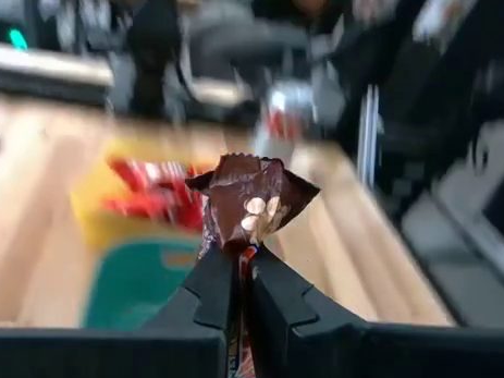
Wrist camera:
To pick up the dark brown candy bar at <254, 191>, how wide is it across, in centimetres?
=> 2.8 cm.
